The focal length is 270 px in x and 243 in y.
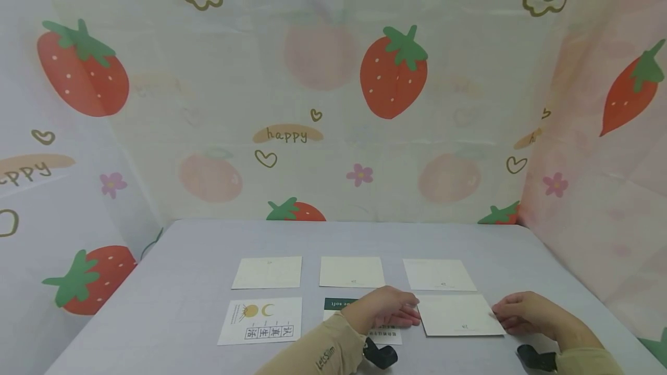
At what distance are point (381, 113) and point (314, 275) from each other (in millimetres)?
433

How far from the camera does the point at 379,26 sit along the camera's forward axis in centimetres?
50.6

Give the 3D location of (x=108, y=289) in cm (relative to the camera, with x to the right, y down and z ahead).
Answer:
(-52.8, 26.1, 61.8)

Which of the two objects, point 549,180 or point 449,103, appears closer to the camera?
point 449,103

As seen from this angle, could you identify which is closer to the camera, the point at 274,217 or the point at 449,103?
the point at 449,103

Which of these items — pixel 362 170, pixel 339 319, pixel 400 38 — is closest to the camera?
pixel 339 319

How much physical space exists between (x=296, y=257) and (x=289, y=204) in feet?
0.57

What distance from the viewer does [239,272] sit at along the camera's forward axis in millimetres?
608

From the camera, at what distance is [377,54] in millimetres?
532

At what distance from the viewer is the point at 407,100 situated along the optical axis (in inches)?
23.00

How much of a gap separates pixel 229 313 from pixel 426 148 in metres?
0.58

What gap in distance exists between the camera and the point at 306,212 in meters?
0.76

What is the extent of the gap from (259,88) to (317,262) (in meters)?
0.45

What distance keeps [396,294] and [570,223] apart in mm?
488

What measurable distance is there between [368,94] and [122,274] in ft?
2.42

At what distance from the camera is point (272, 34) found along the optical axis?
499mm

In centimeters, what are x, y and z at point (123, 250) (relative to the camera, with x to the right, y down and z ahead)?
(-51.3, 16.9, 64.4)

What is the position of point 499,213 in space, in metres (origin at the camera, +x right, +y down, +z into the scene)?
(0.456, 0.081, 0.750)

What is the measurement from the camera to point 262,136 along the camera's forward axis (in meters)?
0.62

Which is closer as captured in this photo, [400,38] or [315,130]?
[400,38]

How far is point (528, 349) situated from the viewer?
45.2 cm

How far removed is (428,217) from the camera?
765 millimetres

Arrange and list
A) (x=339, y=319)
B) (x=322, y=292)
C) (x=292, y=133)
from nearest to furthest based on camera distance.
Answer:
(x=339, y=319) < (x=322, y=292) < (x=292, y=133)
